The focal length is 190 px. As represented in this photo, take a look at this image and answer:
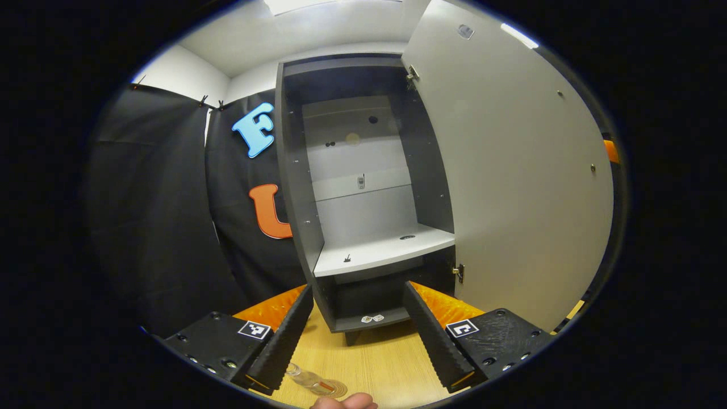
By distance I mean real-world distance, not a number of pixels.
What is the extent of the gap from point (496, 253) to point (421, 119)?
15.88 inches

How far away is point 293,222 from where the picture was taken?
0.32 m

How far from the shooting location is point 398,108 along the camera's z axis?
1.781ft

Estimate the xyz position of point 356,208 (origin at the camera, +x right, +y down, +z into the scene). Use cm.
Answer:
(-1.9, 0.3, 61.2)

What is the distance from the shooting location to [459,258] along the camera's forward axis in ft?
1.21

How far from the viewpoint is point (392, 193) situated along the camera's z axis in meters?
0.62

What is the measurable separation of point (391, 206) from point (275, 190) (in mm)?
516

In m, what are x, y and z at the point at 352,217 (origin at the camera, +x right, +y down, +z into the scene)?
(-0.031, 0.040, 0.612)

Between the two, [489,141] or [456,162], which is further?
[456,162]

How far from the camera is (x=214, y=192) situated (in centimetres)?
69.2

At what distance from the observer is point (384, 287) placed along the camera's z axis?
549 millimetres

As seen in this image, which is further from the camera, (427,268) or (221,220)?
(221,220)

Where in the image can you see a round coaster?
[338,389]

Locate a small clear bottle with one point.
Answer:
(304, 376)

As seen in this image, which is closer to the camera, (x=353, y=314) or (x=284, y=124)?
(x=284, y=124)

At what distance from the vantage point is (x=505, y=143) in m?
0.19

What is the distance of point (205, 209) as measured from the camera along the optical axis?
2.073ft

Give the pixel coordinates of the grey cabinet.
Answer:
(295,187)

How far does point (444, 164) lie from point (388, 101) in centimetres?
44.8

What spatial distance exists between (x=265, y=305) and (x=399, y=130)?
0.68 m
